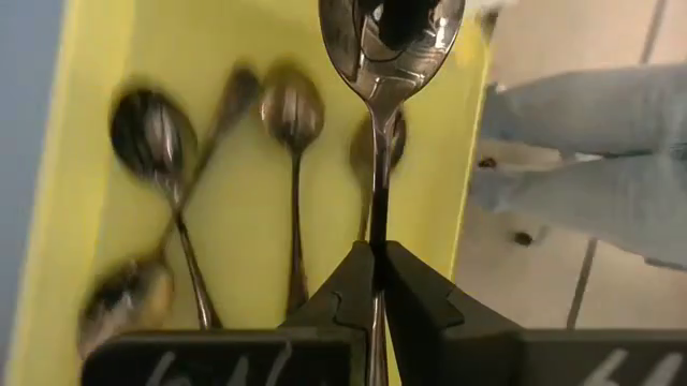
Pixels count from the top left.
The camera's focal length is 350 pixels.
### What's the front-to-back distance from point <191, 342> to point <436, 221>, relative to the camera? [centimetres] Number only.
23.0

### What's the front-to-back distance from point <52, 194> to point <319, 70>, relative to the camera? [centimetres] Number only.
8.7

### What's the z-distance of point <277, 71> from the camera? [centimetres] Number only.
20.6

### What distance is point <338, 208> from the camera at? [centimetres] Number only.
23.3

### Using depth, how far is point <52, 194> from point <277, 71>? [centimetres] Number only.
12.7

